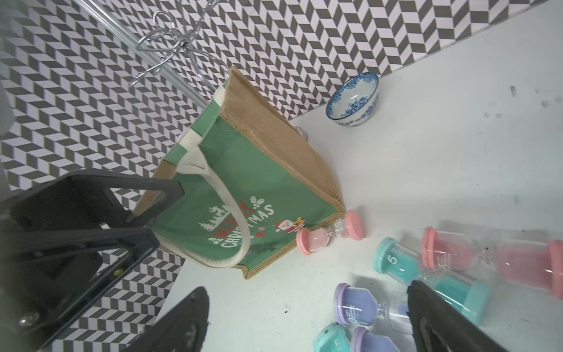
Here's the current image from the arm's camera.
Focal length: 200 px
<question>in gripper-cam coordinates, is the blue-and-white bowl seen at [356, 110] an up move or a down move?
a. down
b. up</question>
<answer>b</answer>
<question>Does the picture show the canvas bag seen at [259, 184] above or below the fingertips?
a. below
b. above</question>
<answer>b</answer>
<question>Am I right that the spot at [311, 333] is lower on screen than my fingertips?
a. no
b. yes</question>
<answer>b</answer>
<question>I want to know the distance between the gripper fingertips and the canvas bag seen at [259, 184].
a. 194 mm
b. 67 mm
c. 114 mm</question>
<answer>a</answer>
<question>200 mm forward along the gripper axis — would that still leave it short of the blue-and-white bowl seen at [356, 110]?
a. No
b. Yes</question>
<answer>b</answer>
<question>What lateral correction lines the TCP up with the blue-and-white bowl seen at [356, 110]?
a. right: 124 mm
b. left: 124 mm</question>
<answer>a</answer>
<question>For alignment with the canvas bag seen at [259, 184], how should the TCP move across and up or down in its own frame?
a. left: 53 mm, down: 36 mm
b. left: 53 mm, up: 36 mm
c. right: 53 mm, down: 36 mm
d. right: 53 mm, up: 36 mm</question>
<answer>a</answer>
